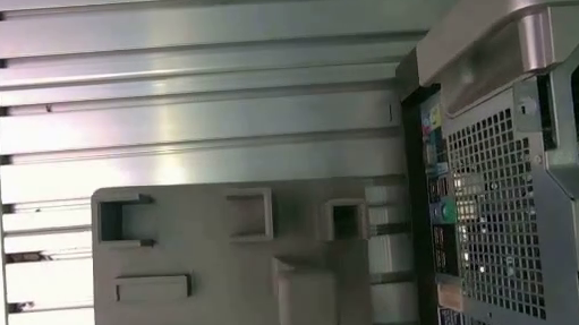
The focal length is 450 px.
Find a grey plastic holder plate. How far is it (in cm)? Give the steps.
Pixel: (212, 272)
Opposite edges: (96, 315), (370, 304)
Apparent span = √((370 - 96)² + (315 - 304)²) = 274 px
Physical span ≈ 21.4 cm
Depth = focal length × physical span / apparent span = 450 × 21.4 / 274 = 35.1 cm
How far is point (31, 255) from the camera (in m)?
0.358
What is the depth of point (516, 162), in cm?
23.5
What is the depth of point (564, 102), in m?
0.213
